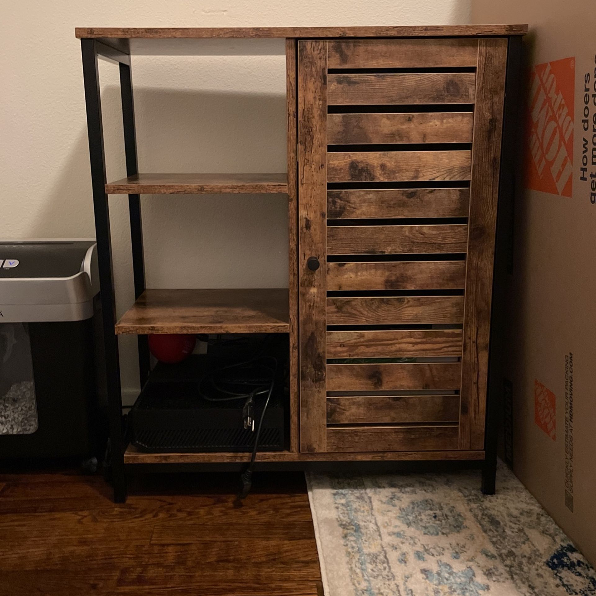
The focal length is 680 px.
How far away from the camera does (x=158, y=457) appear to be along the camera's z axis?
1.75m

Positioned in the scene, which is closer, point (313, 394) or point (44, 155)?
point (313, 394)

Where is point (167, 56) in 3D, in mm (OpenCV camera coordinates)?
(-380, -703, 1986)

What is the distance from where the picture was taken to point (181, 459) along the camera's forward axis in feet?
5.74

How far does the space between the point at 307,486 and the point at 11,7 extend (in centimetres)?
159

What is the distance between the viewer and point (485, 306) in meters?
1.67

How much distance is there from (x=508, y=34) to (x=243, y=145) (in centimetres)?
84

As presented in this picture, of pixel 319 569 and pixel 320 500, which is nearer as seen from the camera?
pixel 319 569

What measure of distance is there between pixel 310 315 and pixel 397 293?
0.22 meters

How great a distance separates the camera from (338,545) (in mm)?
1551

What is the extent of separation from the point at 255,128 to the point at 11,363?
0.97m

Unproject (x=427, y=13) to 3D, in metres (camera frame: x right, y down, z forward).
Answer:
(0.38, -0.83, 1.99)

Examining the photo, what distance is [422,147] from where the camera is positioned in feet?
5.25

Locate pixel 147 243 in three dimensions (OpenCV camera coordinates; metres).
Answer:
(-0.47, -0.17, 2.12)

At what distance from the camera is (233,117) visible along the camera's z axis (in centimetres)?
203

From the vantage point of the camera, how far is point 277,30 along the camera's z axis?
148 cm

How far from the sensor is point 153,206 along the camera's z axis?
2.09 m

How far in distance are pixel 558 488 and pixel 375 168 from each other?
87 centimetres

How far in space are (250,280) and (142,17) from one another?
83cm

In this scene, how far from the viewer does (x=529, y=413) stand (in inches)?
69.4
